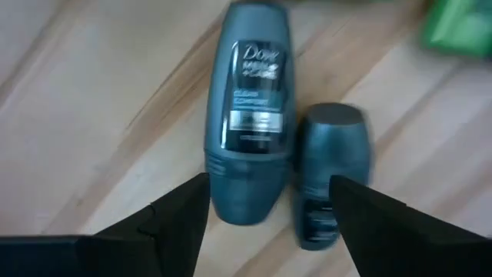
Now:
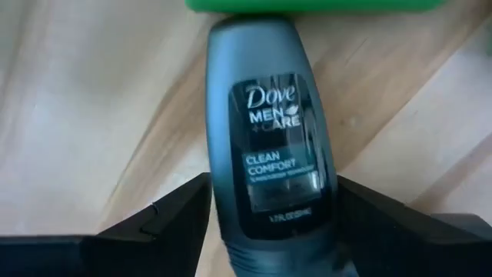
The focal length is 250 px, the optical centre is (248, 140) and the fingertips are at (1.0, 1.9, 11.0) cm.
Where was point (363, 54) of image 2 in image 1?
[341, 34]
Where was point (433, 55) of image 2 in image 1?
[384, 42]
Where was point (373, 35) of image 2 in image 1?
[348, 23]
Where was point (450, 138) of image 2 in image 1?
[392, 104]
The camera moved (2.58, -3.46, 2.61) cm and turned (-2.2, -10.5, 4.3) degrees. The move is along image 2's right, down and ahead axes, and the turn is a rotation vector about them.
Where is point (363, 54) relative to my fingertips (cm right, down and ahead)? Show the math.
Same point in image 1: (341, 34)
Lens distortion: small
Without the rotation = (341, 34) rotated by (2.2, 10.5, -4.3) degrees = (390, 3)
Disparity in y = 3 - 54 = -51 px
Pixels from centre = 3 - 140 = -137 px
Depth = (focal length * move down - pixels from centre * move ahead) / disparity = (250 * (-3.46) - (-137) * 2.61) / (-51) = (-865 - (-357.57)) / (-51) = -507.43 / (-51) = 9.9 cm
Right of the camera = (x - centre x) * depth / focal length = (363 - 248) * 9.9 / 250 = 4.6 cm
Down from the camera = (y - centre y) * depth / focal length = (54 - 140) * 9.9 / 250 = -3.4 cm
From the fingertips = (right, down, depth) - fingertips = (4.6, -3.4, 9.9) - (1.0, 1.9, 11.0) = (3.6, -5.3, -1.1) cm
Between the fingers? no
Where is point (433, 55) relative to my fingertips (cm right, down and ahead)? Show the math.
Same point in image 1: (384, 42)
Lens distortion: small
Without the rotation = (384, 42) rotated by (2.2, 10.5, -4.3) degrees = (444, 4)
Disparity in y = 4 - 55 = -51 px
Pixels from centre = 4 - 140 = -136 px
Depth = (focal length * move down - pixels from centre * move ahead) / disparity = (250 * (-3.46) - (-136) * 2.61) / (-51) = (-865 - (-354.96)) / (-51) = -510.04 / (-51) = 10.0 cm
Right of the camera = (x - centre x) * depth / focal length = (433 - 248) * 10.0 / 250 = 7.4 cm
Down from the camera = (y - centre y) * depth / focal length = (55 - 140) * 10.0 / 250 = -3.4 cm
From the fingertips = (right, down, depth) - fingertips = (7.4, -3.4, 10.0) - (1.0, 1.9, 11.0) = (6.4, -5.3, -1.0) cm
Between the fingers? no
